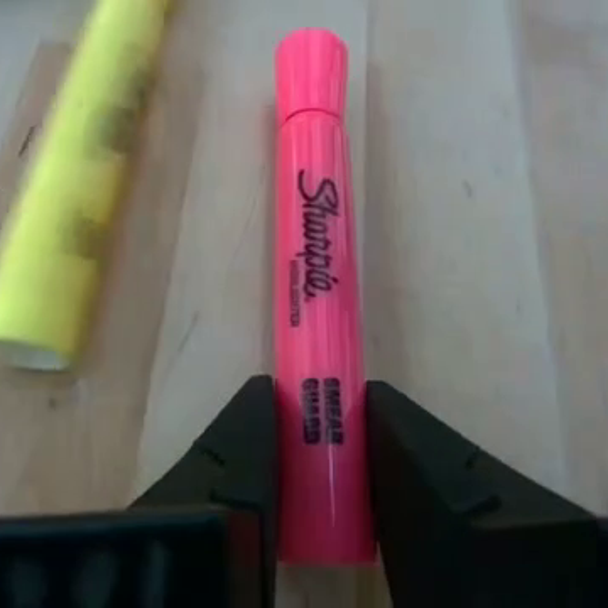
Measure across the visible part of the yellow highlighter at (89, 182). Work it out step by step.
Real span ~ 1.7 cm
Edges: (34, 161), (119, 194)
Span in pixels = sqrt((119 - 34)**2 + (194 - 161)**2) = 91 px
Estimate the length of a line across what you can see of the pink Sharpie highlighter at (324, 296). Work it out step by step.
Real span ~ 1.6 cm
Edges: (275, 298), (358, 296)
Span in pixels = sqrt((358 - 275)**2 + (298 - 296)**2) = 83 px
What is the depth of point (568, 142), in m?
0.151
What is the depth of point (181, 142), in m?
0.129
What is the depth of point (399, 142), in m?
0.140
